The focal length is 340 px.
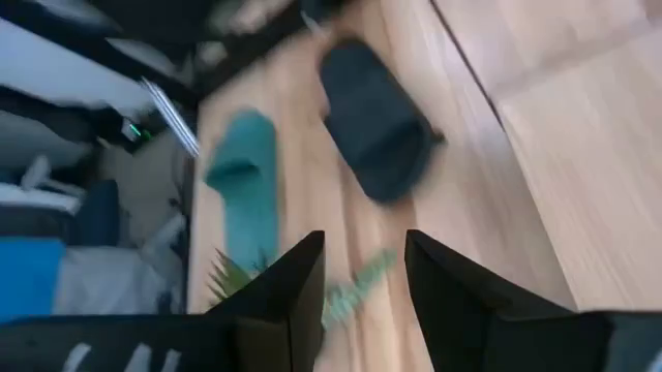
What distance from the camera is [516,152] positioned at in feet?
0.831

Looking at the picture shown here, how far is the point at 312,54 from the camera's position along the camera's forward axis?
516mm

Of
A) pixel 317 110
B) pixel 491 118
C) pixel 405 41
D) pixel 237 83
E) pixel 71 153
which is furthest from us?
pixel 71 153

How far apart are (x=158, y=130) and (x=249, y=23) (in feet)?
1.104

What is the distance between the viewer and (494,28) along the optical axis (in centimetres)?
34.3

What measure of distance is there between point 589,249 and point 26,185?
7.535 feet

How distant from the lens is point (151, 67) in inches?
23.96

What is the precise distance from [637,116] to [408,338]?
249mm

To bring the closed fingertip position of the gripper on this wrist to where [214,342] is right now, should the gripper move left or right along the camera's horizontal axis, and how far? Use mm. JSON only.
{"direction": "left", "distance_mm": 23}

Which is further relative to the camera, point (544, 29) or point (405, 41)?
point (405, 41)

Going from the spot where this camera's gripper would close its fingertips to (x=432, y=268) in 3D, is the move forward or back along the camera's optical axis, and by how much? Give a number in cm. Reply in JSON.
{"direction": "back", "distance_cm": 2.8}

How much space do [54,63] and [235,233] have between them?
529 millimetres

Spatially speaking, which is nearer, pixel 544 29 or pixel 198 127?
pixel 544 29

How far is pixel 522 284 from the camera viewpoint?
0.885ft

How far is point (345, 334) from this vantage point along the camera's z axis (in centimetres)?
35.6

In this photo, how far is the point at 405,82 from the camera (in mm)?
394

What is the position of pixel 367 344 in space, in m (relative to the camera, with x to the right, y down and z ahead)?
(0.031, 0.160, 0.337)

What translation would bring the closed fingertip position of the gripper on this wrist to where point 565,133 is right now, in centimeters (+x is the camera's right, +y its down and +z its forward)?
(15.2, -5.6, 12.7)

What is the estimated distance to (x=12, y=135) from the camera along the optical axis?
288.2cm

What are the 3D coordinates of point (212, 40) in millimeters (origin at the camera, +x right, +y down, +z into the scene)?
(-204, -240, 548)

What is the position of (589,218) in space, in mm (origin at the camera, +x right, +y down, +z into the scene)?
(163, 21, 214)

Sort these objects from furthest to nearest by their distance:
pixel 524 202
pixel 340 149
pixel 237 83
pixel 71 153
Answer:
pixel 71 153
pixel 237 83
pixel 340 149
pixel 524 202

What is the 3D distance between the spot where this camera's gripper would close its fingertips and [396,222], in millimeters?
251

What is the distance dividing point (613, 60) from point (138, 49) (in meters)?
0.662

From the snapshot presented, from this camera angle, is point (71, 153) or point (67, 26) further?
point (71, 153)

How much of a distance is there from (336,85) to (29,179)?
2.037 meters

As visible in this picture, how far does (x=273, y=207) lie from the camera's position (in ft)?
1.536
